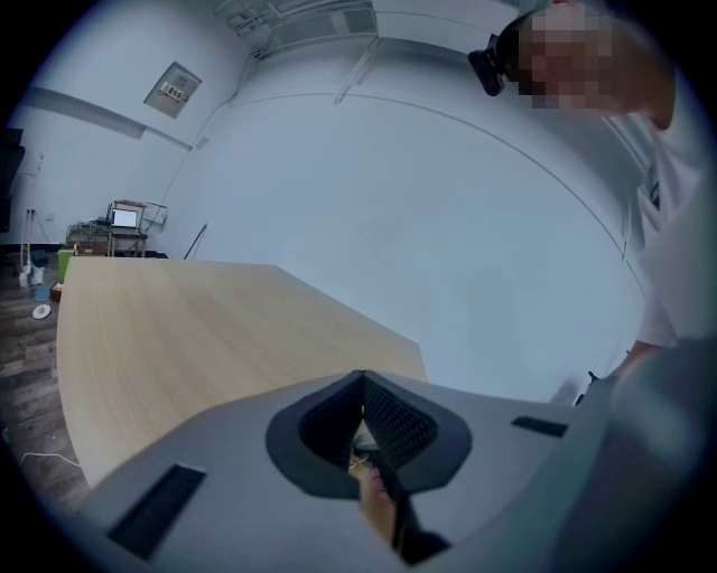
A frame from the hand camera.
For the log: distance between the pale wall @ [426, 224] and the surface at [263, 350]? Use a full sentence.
Between the pale wall @ [426, 224] and the surface at [263, 350], the distance is 34.6 in.
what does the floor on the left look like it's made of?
it looks like wood planks, or something made to look like them.
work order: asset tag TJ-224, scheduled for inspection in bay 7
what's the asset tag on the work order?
TJ-224
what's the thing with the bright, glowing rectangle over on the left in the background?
it looks like a laptop or a small monitor with its screen on.
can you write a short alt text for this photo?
a fisheye view past a gripper's dark jaws in a white-walled room, with a person leaning in on the right.
